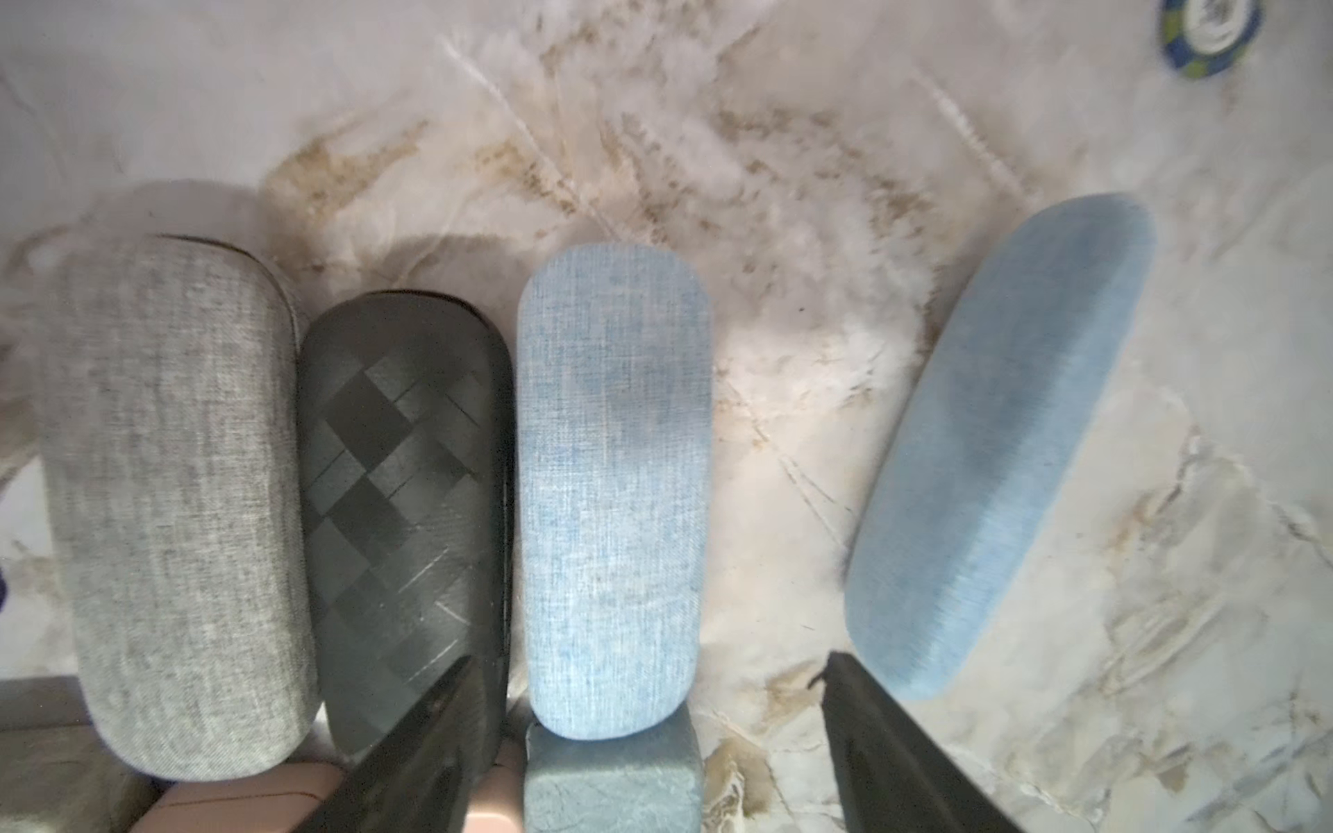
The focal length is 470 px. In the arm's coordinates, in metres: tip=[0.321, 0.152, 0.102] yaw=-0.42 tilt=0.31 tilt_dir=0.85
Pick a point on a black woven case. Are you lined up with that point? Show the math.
Black woven case: at (404, 506)
Going straight down, the gripper lands at: (644, 559)
Offset right in the image ≈ -0.069 m
Offset up in the image ≈ 0.018 m
Image right, in the arm's axes = (cos(yaw), sin(yaw)) = (cos(-0.42), sin(-0.42)) = (0.913, -0.408)
Image up, in the arm's axes = (-sin(yaw), cos(yaw)) = (0.408, 0.913)
Move = offset right * image right + offset up * image up = -0.069 * (0.913, -0.408) + 0.018 * (0.408, 0.913) = (-0.056, 0.045) m
Target = tip + move = (0.321, 0.152) + (-0.056, 0.045) = (0.265, 0.197) m
Length of the move = sqrt((-0.056)^2 + 0.045^2) = 0.072 m
Lined up (within 0.02 m)? 0.072 >= 0.02, so no
